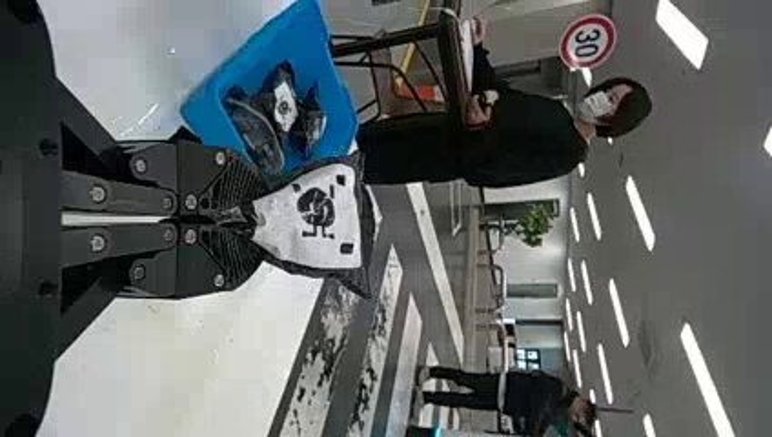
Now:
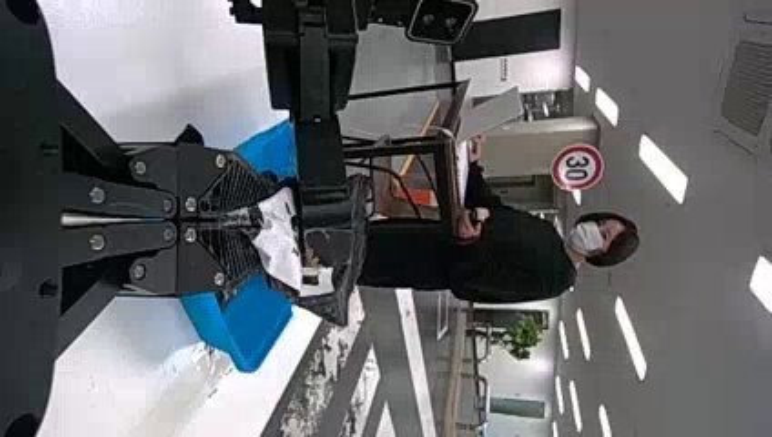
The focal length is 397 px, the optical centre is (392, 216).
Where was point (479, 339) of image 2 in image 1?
[493, 232]
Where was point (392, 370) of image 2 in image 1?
[413, 266]
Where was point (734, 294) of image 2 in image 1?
[747, 157]
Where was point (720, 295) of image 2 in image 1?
[732, 161]
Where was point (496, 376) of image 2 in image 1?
[510, 264]
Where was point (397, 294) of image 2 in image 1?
[410, 193]
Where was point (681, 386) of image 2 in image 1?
[688, 252]
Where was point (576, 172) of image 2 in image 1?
[586, 47]
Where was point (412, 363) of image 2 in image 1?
[431, 259]
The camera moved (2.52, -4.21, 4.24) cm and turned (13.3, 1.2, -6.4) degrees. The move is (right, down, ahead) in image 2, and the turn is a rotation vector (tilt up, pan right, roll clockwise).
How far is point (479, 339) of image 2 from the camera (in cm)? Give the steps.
Match in image 1: (493, 232)
Lens distortion: small
Without the rotation = (493, 232) rotated by (-13.3, -1.2, 6.4) degrees = (480, 338)
Parallax in x = 480 - 479 = 1 px, too small to triangulate
Estimated depth ≈ 871.2 cm
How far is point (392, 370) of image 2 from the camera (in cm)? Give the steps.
Match in image 1: (413, 266)
Lens distortion: small
Without the rotation = (413, 266) rotated by (-13.3, -1.2, 6.4) degrees = (394, 366)
Parallax in y = 366 - 370 = -4 px, too small to triangulate
Estimated depth ≈ 400.3 cm
